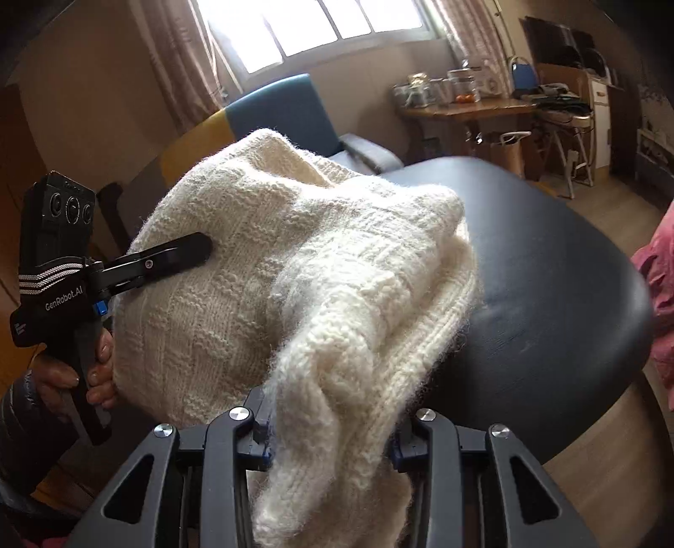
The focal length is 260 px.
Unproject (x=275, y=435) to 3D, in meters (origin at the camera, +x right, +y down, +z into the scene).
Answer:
(-0.018, 0.045, 0.071)

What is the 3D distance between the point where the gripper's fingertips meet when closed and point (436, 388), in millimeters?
136

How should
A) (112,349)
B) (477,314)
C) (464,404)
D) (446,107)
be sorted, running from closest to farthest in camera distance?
(112,349) → (464,404) → (477,314) → (446,107)

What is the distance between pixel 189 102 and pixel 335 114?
0.730 metres

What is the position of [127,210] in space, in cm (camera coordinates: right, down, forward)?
(-108.9, -44.5, 100.7)

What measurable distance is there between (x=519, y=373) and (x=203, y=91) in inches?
54.51

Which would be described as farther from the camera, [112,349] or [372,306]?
[112,349]

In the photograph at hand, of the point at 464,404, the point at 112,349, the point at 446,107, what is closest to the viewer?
the point at 112,349

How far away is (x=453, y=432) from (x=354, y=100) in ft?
4.651

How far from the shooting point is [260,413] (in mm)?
80

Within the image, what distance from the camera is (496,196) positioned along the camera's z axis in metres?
0.359

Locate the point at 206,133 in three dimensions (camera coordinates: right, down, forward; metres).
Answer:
(-0.545, -0.698, 0.873)

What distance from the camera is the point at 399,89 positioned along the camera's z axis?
96.4cm

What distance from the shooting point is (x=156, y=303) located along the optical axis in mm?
137

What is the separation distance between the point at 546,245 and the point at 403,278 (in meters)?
0.317

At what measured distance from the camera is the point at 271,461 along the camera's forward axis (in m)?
0.067

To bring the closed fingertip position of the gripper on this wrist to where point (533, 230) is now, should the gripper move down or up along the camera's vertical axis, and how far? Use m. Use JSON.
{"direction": "up", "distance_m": 0.128}

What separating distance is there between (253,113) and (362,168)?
0.535 meters

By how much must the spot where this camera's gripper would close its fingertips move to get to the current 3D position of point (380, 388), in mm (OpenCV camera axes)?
(15, -6, -52)

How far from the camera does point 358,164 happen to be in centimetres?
83.3

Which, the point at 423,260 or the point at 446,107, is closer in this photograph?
the point at 423,260

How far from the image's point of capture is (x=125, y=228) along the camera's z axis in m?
1.095

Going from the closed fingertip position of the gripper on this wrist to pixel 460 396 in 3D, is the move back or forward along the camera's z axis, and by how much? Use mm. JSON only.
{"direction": "forward", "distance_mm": 69}

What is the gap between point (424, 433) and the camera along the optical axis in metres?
0.070

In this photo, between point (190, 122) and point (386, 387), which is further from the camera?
point (190, 122)

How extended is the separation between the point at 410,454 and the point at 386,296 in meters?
0.053

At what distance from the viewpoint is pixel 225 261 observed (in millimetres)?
146
